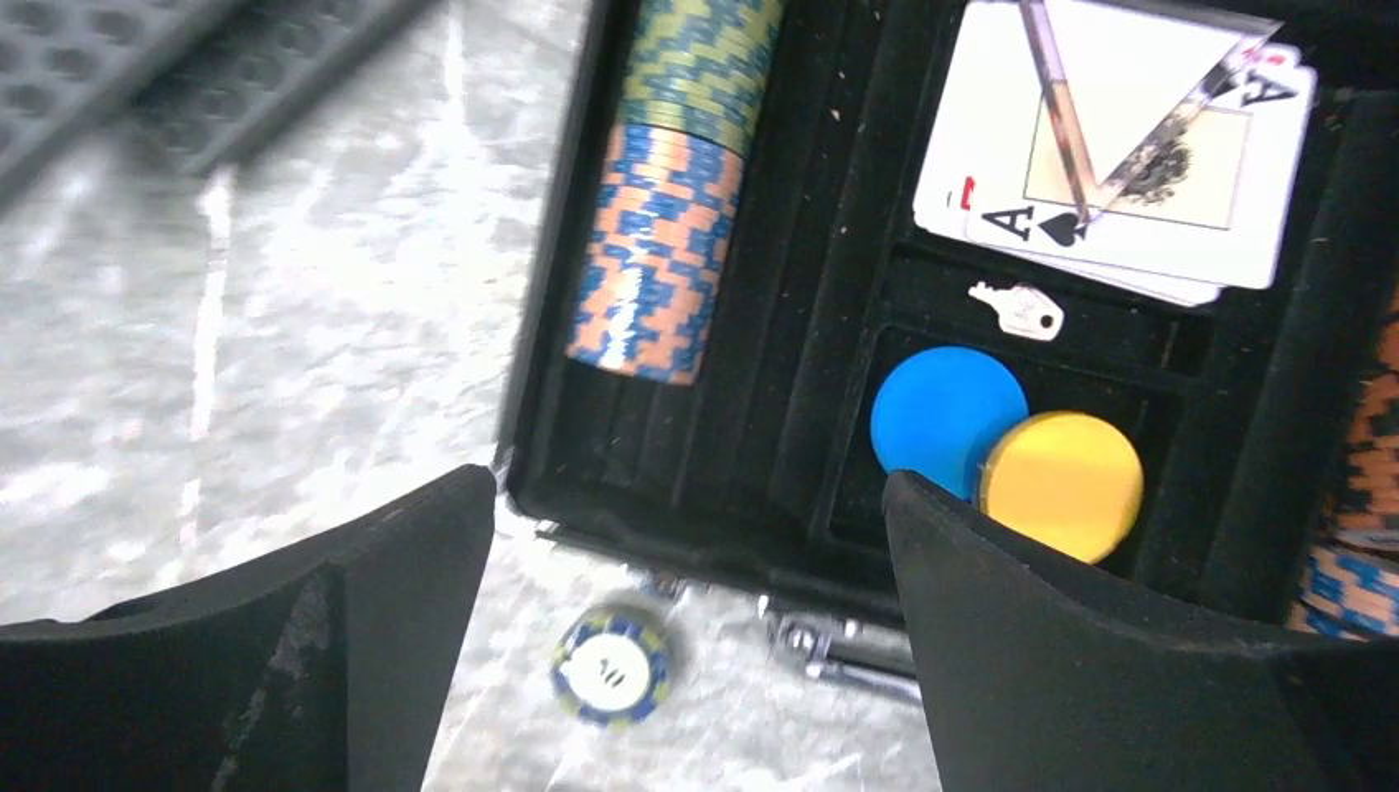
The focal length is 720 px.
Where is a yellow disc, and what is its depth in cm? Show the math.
Pixel: (1061, 477)
Endpoints: (995, 447), (1138, 511)
Size in the image = sqrt((1138 - 995)^2 + (511 - 447)^2) = 157 px
Physical size: about 5.0 cm
Distance = focal length * physical size / size in the image = 720 * 5.0 / 157 = 22.9 cm
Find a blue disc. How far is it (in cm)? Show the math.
Pixel: (949, 403)
Endpoints: (886, 377), (991, 450)
Size in the image = sqrt((991 - 886)^2 + (450 - 377)^2) = 128 px
Physical size: about 4.1 cm
Distance = focal length * physical size / size in the image = 720 * 4.1 / 128 = 23.1 cm
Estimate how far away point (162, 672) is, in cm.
6.1
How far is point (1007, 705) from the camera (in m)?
0.086
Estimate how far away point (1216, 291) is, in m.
0.207
